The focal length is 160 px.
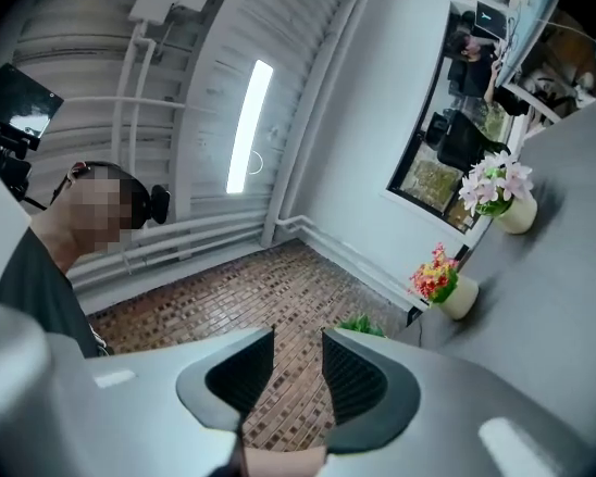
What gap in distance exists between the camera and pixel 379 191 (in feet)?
6.572

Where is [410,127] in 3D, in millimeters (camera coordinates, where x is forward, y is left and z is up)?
(1639, -1428, 1445)

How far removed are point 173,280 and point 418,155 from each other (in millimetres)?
3358

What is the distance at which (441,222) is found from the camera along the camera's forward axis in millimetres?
1617

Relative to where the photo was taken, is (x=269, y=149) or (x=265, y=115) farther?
(x=269, y=149)

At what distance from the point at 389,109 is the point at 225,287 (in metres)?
3.012

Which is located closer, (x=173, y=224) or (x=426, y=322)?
(x=426, y=322)

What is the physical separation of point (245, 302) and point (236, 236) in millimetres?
899

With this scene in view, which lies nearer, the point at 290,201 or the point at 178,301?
the point at 178,301

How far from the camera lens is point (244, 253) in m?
2.171

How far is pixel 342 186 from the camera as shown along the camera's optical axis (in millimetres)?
2265

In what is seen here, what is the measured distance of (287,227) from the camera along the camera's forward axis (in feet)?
8.271

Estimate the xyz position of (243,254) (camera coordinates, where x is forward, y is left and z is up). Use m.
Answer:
(2.154, 0.744, -0.217)

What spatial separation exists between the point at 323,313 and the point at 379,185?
1.758m

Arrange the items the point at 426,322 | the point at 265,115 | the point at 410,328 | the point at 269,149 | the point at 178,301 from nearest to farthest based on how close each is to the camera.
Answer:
the point at 426,322
the point at 410,328
the point at 178,301
the point at 265,115
the point at 269,149

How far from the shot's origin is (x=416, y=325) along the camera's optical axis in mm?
539

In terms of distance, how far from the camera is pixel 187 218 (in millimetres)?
1530

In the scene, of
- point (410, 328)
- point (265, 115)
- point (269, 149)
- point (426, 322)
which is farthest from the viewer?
point (269, 149)

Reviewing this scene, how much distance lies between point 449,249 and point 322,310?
175.8cm

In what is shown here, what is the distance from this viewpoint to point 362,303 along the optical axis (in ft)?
6.658

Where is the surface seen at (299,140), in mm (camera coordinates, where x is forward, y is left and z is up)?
(1863, -16, 1204)

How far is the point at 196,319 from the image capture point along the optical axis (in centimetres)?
119.4

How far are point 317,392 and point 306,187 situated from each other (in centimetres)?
258.7
